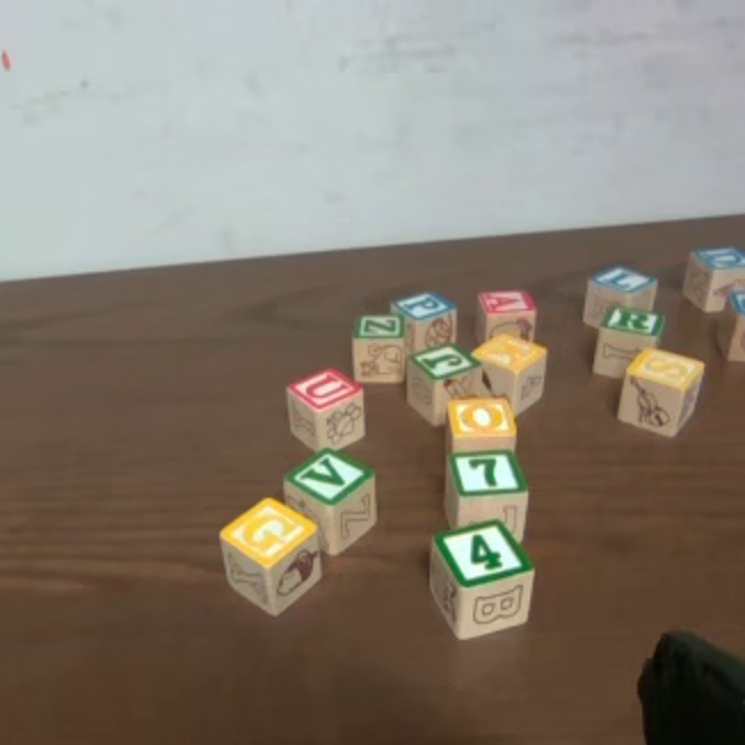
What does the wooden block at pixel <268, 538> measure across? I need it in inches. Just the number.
1.7

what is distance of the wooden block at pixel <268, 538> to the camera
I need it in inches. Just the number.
11.9

